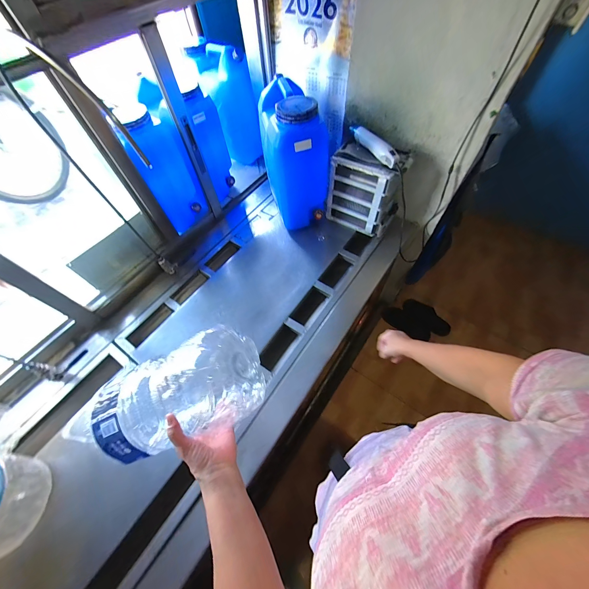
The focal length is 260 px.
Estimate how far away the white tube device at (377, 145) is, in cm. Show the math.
Edge pixels: (350, 127), (396, 167)
Real span ≈ 19.7 cm
Span in pixels = √((396 − 350)² + (167 − 127)²) = 61 px
Depth = focal length × real span ÷ span in pixels = 260 × 19.7 ÷ 61 = 84.0 cm
